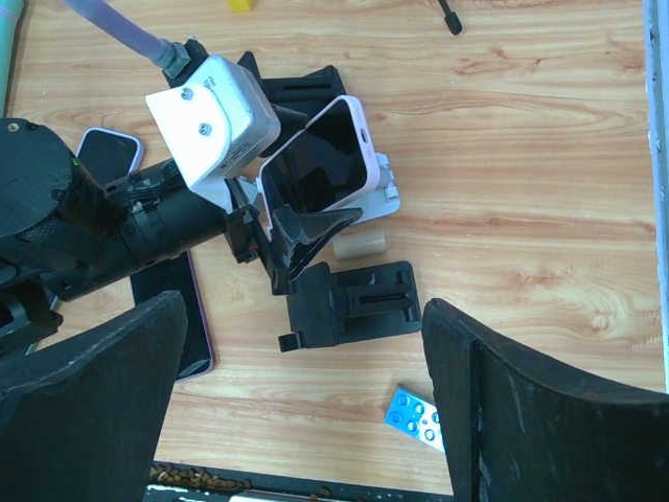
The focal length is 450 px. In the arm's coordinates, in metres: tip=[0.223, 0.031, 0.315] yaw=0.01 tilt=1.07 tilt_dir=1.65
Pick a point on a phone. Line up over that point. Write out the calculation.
Phone: pixel (325, 161)
Where the gripper would land: (357, 322)
Error right in the picture ≈ -0.015 m
Error up in the picture ≈ 0.118 m
Picture right, in the arm's axes = (cos(yaw), sin(yaw)) = (cos(0.01), sin(0.01)) = (1.000, 0.010)
Picture up, in the arm's axes = (-sin(yaw), cos(yaw)) = (-0.010, 1.000)
Move = error right · picture right + error up · picture up = -0.015 · (1.000, 0.010) + 0.118 · (-0.010, 1.000) = (-0.016, 0.118) m
Goal = tip + move = (0.223, 0.031) + (-0.016, 0.118) = (0.207, 0.149) m
Length of the move = √((-0.016)² + 0.118²) = 0.119 m
Lined up already (within 0.02 m)? 0.119 ≥ 0.02, so no
